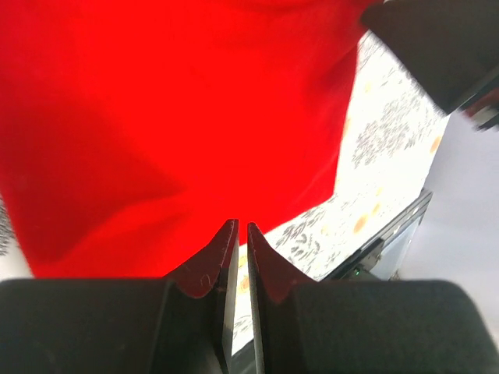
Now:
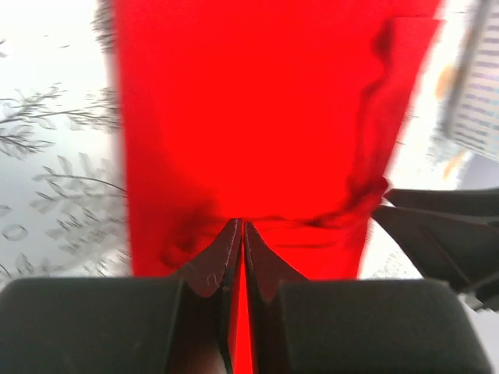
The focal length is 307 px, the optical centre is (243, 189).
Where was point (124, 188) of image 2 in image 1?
out of view
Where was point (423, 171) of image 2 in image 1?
out of view
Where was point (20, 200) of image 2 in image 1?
out of view
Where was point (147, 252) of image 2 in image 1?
out of view
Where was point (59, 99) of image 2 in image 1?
out of view
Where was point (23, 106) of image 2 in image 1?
out of view
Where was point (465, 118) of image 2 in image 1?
out of view
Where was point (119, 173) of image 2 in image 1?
out of view
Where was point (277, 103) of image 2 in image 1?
out of view
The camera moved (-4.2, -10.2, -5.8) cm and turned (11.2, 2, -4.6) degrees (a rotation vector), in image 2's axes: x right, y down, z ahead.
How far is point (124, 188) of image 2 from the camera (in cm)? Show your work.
Match in image 1: out of view, so can't triangulate
Depth by eye ≈ 13.3 cm
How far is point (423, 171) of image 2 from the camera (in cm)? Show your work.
Match in image 1: out of view, so can't triangulate
Depth by eye ≈ 38.1 cm
